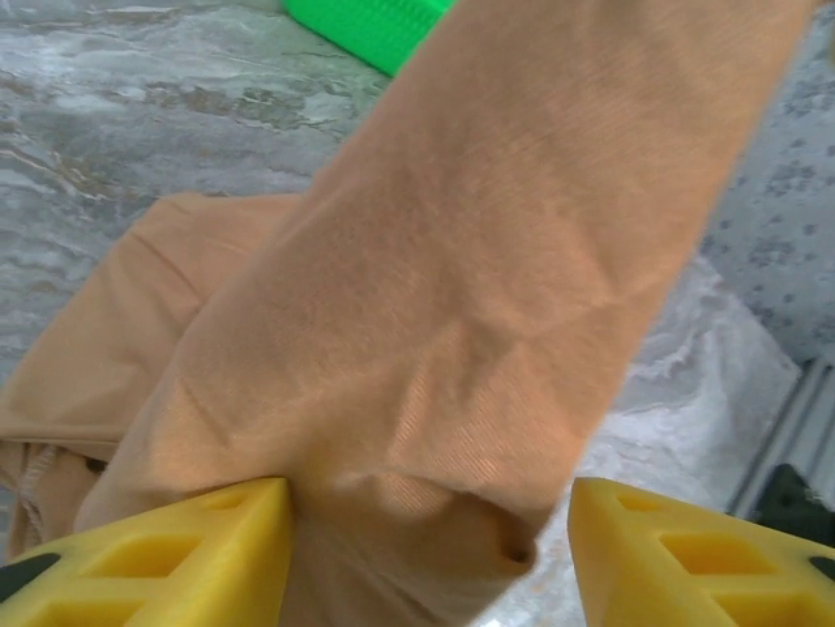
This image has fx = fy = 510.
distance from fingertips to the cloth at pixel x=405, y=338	3.6 centimeters
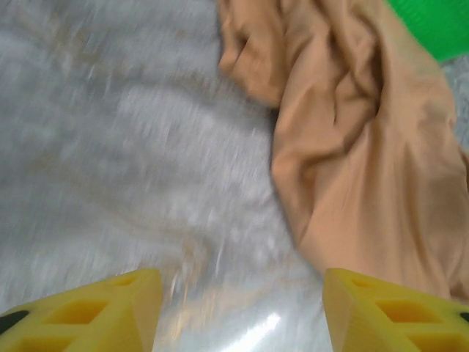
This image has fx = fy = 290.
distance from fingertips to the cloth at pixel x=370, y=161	18.6 centimeters
